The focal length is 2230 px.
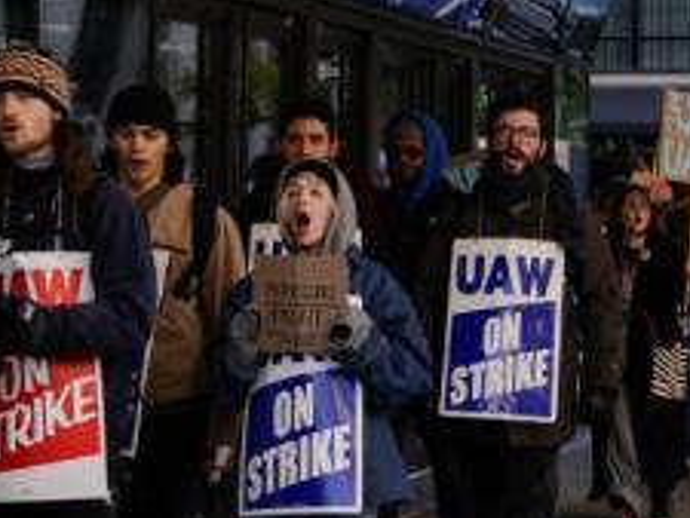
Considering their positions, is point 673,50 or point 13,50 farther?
point 673,50

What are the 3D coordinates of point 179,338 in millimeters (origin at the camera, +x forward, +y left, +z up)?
(7097, 527, -253)

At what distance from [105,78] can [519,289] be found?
8.36ft

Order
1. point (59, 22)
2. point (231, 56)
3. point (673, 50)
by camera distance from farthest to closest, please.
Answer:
point (673, 50) > point (231, 56) > point (59, 22)

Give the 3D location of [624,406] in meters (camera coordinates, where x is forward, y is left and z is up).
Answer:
(11.18, -1.39, -0.73)

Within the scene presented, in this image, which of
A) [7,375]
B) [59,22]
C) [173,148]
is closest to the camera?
[7,375]

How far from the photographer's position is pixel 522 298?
7.45 meters

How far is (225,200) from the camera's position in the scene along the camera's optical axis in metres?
10.6

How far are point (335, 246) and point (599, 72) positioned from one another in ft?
105

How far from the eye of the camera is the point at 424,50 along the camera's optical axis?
45.4 feet

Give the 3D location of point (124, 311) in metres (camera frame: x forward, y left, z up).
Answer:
(5.70, 0.56, -0.13)

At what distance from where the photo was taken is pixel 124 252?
18.9 feet

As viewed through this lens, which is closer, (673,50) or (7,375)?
(7,375)

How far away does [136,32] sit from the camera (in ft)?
31.1

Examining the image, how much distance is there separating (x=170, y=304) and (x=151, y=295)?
1280 mm

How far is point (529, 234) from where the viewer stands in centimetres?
745

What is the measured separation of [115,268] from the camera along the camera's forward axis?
18.8ft

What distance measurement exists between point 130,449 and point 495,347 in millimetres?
1736

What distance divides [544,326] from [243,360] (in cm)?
136

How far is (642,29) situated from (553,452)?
3188 cm

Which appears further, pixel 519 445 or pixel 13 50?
pixel 519 445

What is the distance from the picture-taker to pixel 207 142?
10.3 m

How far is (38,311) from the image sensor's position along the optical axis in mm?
5501
